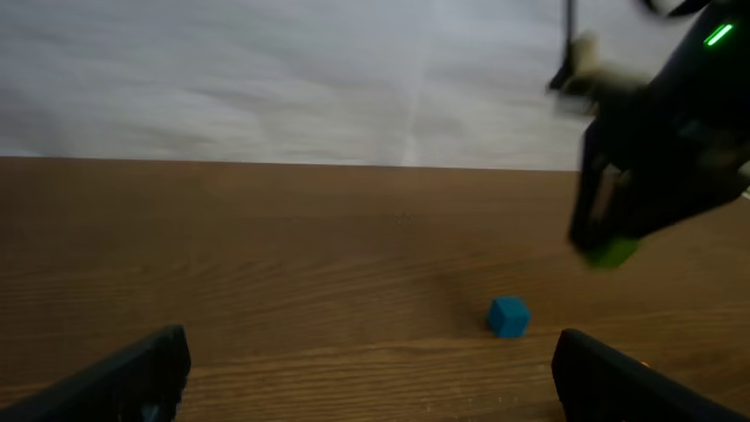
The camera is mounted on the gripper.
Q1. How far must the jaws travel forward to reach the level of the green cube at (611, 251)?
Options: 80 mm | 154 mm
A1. 154 mm

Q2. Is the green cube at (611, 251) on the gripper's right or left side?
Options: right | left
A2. right

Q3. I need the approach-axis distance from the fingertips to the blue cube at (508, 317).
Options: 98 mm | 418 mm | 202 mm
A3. 202 mm

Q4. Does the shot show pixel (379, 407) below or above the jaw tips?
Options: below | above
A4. below

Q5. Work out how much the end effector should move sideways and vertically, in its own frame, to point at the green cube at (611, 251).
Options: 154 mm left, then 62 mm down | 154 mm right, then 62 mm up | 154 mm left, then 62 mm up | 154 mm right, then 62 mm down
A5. 154 mm right, then 62 mm down

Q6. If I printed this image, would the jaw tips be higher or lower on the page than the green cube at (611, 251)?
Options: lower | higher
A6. lower

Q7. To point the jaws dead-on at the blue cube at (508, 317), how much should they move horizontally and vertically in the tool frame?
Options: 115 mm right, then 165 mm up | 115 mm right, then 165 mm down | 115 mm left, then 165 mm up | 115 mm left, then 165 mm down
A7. 115 mm right, then 165 mm down

